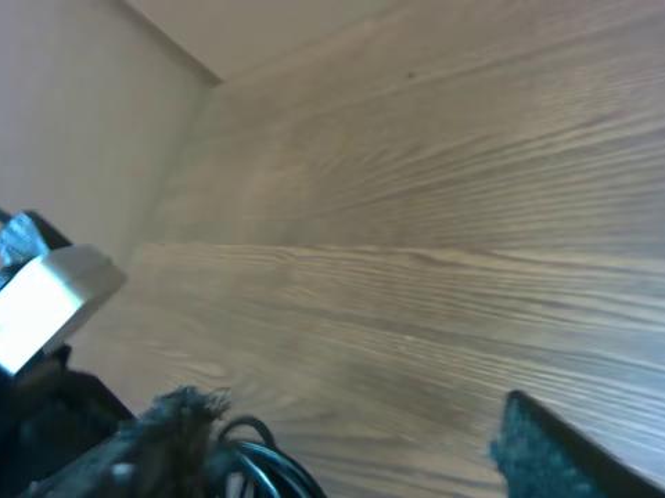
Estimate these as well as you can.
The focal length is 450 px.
Which has the larger depth value, the spot at pixel (395, 179) or the spot at pixel (445, 262)? Answer: the spot at pixel (395, 179)
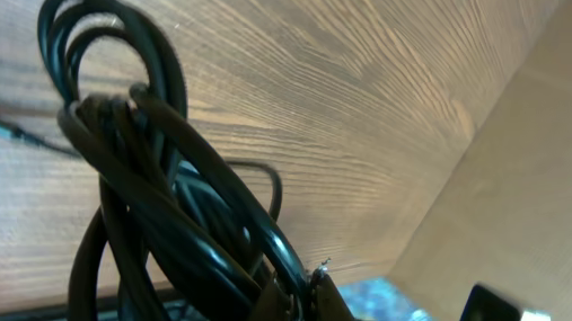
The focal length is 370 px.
Which has the larger depth value, the spot at pixel (300, 33) or the spot at pixel (563, 23)? Answer: the spot at pixel (563, 23)
